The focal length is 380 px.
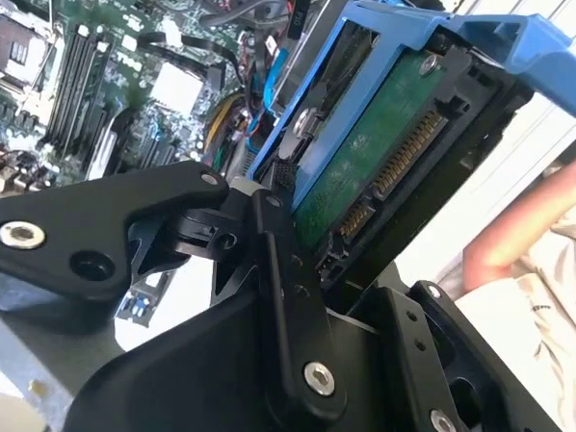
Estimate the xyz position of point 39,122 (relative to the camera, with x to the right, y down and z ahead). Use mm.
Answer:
(-280, -106, 430)

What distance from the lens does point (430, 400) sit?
0.238 feet

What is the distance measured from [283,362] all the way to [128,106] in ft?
1.395

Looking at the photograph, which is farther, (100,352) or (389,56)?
(389,56)

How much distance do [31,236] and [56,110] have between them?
0.431m

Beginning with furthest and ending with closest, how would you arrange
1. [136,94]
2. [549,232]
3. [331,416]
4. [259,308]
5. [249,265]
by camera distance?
[549,232] → [136,94] → [249,265] → [259,308] → [331,416]

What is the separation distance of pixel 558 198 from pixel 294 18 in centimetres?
62.9

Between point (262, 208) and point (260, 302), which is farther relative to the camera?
point (262, 208)

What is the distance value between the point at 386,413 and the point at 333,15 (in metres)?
0.257

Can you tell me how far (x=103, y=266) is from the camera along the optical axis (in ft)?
0.227

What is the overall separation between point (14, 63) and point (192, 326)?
0.461m

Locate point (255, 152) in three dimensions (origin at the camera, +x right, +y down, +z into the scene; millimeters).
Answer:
(-30, -60, 362)

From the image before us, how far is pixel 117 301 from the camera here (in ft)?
0.214

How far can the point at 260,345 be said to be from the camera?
0.073m

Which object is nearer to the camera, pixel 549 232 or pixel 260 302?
pixel 260 302

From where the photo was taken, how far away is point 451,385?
10.1 cm

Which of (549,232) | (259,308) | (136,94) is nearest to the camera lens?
(259,308)

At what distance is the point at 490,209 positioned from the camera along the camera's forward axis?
52.7 centimetres

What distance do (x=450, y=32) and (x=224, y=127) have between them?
0.297 m

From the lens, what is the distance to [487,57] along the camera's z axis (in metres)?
0.084

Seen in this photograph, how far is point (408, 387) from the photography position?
7.4cm

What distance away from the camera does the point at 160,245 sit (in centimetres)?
10.2

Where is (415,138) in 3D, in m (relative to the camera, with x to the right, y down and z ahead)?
(0.031, -0.019, 0.090)
